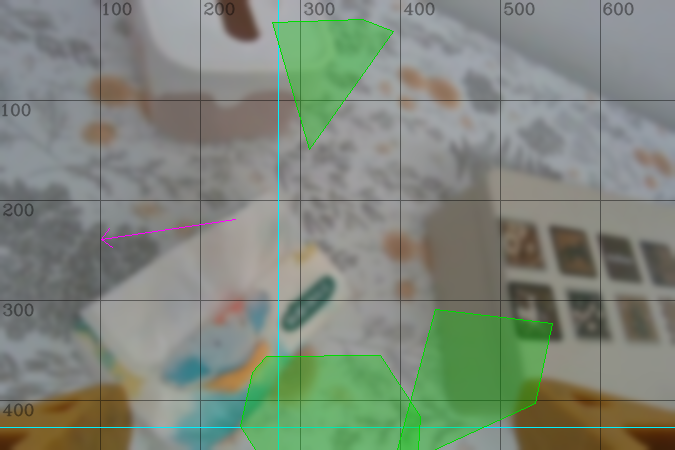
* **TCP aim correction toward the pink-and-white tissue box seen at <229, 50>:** 5.8 cm left / 6.1 cm up
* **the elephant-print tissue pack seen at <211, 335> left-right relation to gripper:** left
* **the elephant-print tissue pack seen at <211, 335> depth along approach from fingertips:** 11.9 cm
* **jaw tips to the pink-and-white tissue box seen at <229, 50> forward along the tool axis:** 23.3 cm
